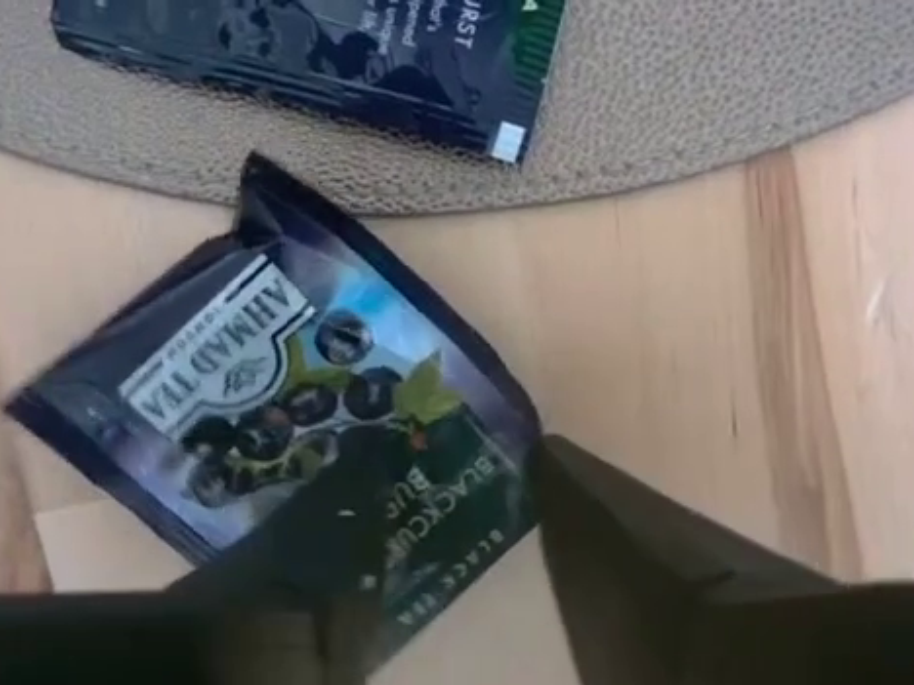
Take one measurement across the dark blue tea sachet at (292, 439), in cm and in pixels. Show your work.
Physical size ≈ 5.4 cm
Edges: (186, 555), (431, 290)
Apparent size = sqrt((431 - 186)^2 + (555 - 290)^2) = 361 px
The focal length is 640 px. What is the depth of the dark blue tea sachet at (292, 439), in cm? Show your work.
Distance from the camera = focal length * physical size / apparent size = 640 * 5.4 / 361 = 9.6 cm
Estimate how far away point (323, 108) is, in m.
0.09
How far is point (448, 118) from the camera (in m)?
0.09
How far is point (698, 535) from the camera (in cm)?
7.0
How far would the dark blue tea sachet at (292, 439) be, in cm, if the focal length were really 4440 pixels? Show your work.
Distance from the camera = focal length * physical size / apparent size = 4440 * 5.4 / 361 = 66.4 cm
